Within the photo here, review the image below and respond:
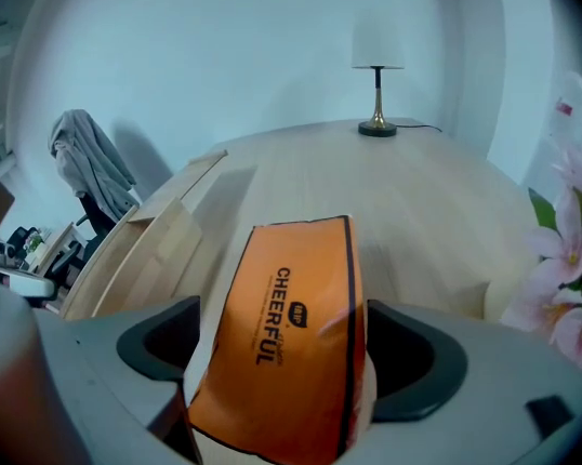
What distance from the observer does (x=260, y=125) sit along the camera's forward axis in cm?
65.1

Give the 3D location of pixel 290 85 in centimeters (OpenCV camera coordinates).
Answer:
(0.1, -59.8, 52.4)

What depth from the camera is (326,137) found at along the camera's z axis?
18.64 inches

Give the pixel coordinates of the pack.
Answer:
(293,337)

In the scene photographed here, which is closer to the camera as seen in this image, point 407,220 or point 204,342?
point 204,342

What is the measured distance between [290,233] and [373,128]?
20.06 inches

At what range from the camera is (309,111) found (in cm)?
60.0

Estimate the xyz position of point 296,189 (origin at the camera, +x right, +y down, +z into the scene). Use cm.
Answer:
(1.1, -7.9, 29.4)

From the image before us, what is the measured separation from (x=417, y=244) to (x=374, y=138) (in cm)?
39.4

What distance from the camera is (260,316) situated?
0.078 meters

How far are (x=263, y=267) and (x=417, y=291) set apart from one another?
15.3 cm

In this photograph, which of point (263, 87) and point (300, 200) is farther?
point (263, 87)

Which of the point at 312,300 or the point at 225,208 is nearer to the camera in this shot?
the point at 312,300

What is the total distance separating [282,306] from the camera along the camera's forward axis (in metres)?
0.082

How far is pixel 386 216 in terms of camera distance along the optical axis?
0.212 metres

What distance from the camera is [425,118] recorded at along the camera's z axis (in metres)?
0.538

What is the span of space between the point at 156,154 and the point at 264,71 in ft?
2.493

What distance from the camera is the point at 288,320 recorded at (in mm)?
75
